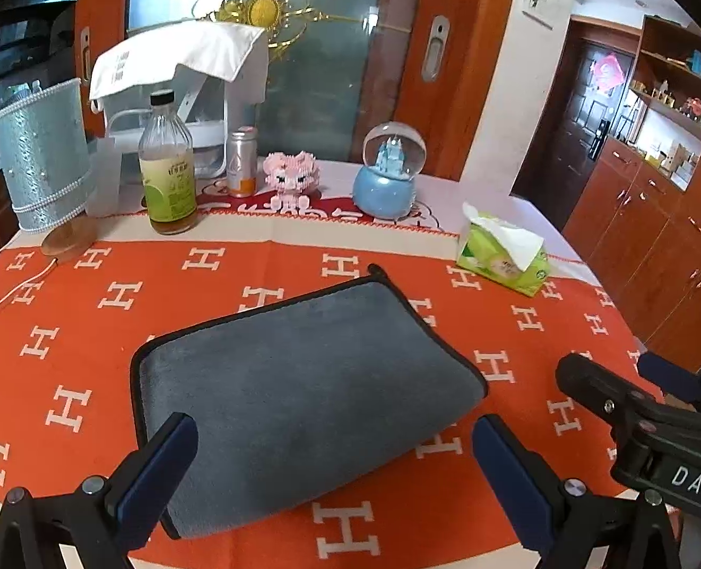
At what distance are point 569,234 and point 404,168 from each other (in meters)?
2.057

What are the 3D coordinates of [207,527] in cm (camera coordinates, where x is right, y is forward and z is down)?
(-9.4, 15.7, 15.9)

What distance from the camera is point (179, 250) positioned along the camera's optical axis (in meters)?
0.383

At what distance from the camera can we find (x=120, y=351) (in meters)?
0.261

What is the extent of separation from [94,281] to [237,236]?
20.3 cm

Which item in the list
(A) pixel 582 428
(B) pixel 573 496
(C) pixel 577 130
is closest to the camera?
(B) pixel 573 496

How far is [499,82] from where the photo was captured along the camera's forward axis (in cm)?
57.4

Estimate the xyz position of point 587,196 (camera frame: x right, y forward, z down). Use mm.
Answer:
(1594, 1726, -645)

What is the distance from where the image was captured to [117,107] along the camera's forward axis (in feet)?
1.321

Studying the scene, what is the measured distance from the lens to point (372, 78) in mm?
611

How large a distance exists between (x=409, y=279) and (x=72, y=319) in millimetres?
418

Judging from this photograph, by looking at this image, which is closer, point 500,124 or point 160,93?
point 160,93

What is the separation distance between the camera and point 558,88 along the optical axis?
7.256 feet

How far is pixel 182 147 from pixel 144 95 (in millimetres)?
234

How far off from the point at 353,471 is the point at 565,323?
392mm

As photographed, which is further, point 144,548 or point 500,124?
point 500,124

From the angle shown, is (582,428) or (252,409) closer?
(252,409)

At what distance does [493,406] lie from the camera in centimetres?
29.2

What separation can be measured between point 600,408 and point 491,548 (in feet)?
0.624

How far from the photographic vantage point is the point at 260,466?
0.665 feet

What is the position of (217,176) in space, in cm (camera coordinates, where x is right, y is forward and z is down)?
(-24.3, 55.1, -20.7)

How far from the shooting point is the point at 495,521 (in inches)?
8.02

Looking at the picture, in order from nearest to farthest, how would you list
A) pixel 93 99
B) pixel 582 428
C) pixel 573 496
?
pixel 573 496 < pixel 582 428 < pixel 93 99
